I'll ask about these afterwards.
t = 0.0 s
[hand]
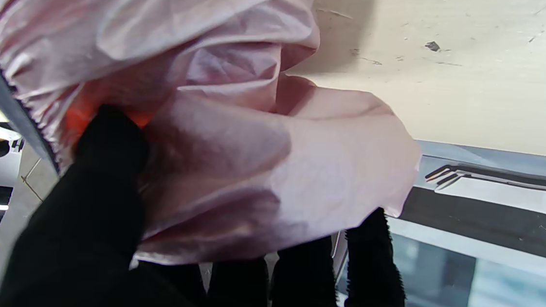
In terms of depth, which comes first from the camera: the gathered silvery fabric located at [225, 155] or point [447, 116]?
gathered silvery fabric located at [225, 155]

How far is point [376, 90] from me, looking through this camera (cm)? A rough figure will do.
34

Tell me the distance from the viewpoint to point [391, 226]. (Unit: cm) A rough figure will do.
49

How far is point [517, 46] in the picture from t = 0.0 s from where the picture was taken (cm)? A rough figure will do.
22

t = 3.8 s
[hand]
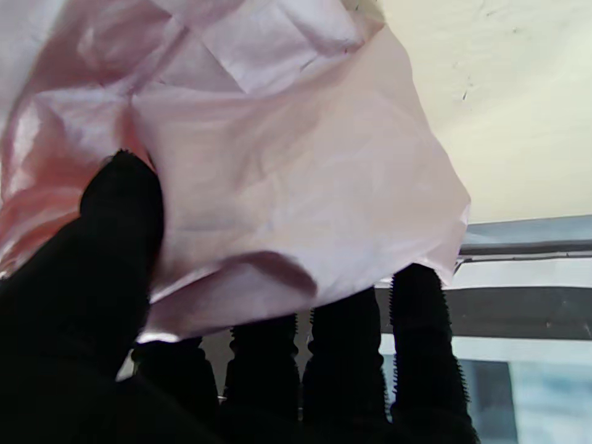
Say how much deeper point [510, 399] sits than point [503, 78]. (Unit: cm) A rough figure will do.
21

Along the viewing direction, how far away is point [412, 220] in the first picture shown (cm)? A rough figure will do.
48

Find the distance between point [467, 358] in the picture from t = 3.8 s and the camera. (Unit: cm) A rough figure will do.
43

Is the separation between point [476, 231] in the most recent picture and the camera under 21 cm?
nope

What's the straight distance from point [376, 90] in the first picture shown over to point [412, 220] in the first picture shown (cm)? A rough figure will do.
26

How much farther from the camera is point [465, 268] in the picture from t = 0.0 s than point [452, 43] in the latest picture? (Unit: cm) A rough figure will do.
27

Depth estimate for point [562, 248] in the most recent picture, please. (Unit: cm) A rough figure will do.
44

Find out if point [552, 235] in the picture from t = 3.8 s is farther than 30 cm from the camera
yep

